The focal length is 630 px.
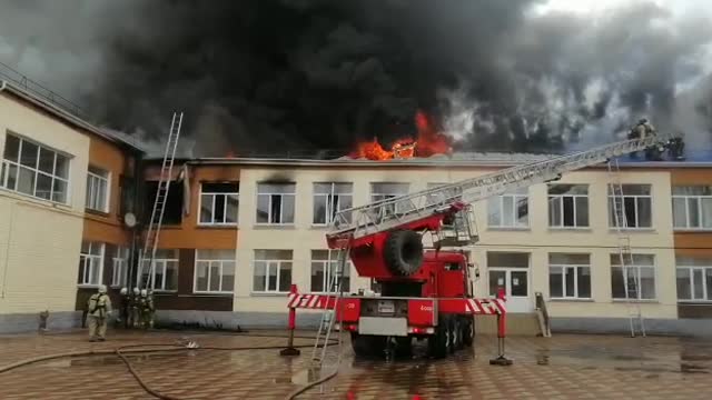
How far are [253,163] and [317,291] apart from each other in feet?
18.9

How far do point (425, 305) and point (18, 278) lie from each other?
1247 cm

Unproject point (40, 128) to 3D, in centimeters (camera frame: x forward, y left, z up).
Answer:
(1930, 973, 221)

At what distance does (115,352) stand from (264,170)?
42.2 ft

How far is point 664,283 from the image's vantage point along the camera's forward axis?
939 inches

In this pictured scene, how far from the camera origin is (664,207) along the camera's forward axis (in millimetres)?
24375

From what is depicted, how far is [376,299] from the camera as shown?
44.3ft

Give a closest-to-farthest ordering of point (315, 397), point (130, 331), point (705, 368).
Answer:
point (315, 397) < point (705, 368) < point (130, 331)

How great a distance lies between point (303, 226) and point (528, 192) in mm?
9093

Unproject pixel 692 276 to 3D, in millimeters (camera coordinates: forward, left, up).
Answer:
(24156, -13003, -2944)

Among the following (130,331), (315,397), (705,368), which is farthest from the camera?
(130,331)

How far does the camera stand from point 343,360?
13.4m

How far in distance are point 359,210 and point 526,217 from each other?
13.2 m

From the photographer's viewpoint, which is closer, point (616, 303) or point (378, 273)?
point (378, 273)

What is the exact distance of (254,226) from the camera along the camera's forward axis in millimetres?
25172

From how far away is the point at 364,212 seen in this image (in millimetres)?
13586

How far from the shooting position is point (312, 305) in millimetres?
13977

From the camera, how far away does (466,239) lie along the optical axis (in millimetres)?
16062

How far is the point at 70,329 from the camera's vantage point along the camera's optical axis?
20547 millimetres

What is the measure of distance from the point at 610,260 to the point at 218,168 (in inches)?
625

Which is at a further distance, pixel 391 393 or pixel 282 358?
pixel 282 358

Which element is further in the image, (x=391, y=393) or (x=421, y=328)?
(x=421, y=328)

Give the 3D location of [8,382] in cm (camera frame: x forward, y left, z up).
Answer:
(950, 528, -278)
